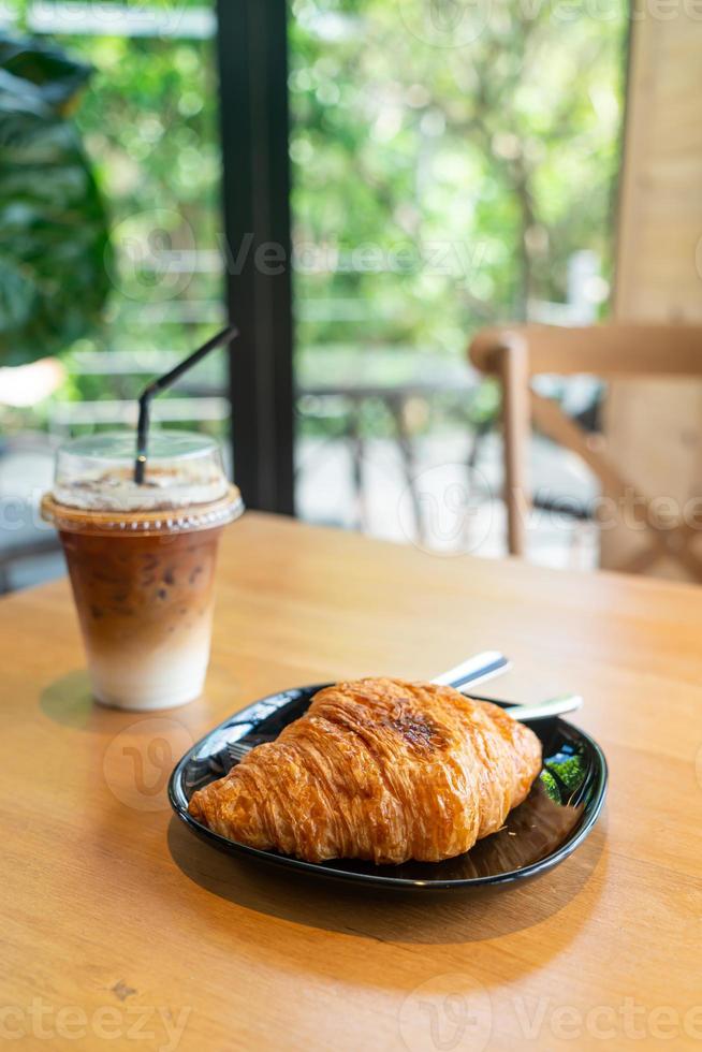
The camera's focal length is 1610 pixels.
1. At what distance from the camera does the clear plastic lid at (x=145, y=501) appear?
84 centimeters.
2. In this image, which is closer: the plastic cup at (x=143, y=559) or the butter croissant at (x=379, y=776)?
The butter croissant.
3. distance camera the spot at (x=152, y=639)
86 centimeters.
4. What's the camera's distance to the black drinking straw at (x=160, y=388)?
85 centimeters.
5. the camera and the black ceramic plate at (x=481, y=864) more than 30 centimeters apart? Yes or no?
Yes.
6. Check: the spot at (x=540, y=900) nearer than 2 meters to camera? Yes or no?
Yes.
